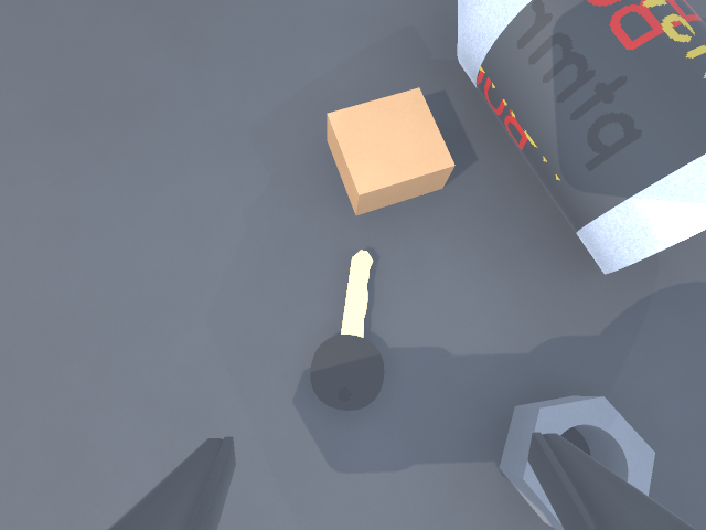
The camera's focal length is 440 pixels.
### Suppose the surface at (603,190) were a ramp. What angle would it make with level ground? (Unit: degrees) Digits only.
71

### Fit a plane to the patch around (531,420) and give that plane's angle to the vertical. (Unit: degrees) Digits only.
1

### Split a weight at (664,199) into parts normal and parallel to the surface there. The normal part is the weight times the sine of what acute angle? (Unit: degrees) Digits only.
41

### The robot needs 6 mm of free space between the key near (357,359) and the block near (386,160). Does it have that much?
Yes.

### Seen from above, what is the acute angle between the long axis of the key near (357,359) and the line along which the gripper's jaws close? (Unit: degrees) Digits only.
89

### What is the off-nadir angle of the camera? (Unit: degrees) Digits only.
16

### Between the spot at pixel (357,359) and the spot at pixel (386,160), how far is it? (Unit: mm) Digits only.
62

